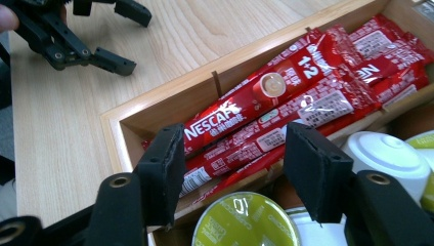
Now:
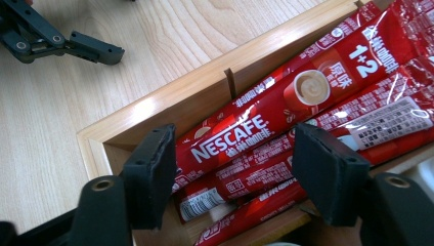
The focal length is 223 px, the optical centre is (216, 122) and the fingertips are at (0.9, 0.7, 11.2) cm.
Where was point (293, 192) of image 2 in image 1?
[262, 164]
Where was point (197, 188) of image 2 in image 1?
[188, 167]
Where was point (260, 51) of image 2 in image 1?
[237, 59]
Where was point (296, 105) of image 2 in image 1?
[261, 97]
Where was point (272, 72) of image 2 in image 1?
[248, 76]
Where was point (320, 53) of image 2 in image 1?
[280, 62]
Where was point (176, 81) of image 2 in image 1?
[174, 80]
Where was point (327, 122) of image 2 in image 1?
[284, 110]
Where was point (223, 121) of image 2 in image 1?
[209, 108]
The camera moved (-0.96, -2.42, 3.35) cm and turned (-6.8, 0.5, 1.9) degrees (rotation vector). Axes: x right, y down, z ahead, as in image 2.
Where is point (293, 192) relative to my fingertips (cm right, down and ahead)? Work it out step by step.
Match in image 1: (262, 164)
Lens distortion: small
Corrected for the turn = (262, 164) rotated by (6.8, -0.5, -1.9) degrees = (260, 136)
Disparity in y = 136 - 192 = -56 px
Pixels from centre = 136 - 122 = 14 px
Depth = (focal length · move down - pixels from centre · move ahead) / disparity = (223 · (-2.42) - 14 · 3.35) / (-56) = (-539.66 - 46.9) / (-56) = -586.56 / (-56) = 10.5 cm
Right of the camera = (x - centre x) · depth / focal length = (293 - 216) · 10.5 / 223 = 3.6 cm
Down from the camera = (y - centre y) · depth / focal length = (192 - 122) · 10.5 / 223 = 3.3 cm
From the fingertips = (right, down, depth) - fingertips = (3.6, 3.3, 10.5) - (0.9, 0.7, 11.2) = (2.7, 2.6, -0.7) cm
Between the fingers? no
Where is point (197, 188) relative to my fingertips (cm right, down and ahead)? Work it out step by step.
Match in image 1: (188, 167)
Lens distortion: small
Corrected for the turn = (188, 167) rotated by (6.8, -0.5, -1.9) degrees = (188, 141)
Disparity in y = 141 - 188 = -47 px
Pixels from centre = 141 - 122 = 19 px
Depth = (focal length · move down - pixels from centre · move ahead) / disparity = (223 · (-2.42) - 19 · 3.35) / (-47) = (-539.66 - 63.65) / (-47) = -603.31 / (-47) = 12.8 cm
Right of the camera = (x - centre x) · depth / focal length = (197 - 216) · 12.8 / 223 = -1.1 cm
Down from the camera = (y - centre y) · depth / focal length = (188 - 122) · 12.8 / 223 = 3.8 cm
From the fingertips = (right, down, depth) - fingertips = (-1.1, 3.8, 12.8) - (0.9, 0.7, 11.2) = (-2.0, 3.1, 1.6) cm
Between the fingers? no
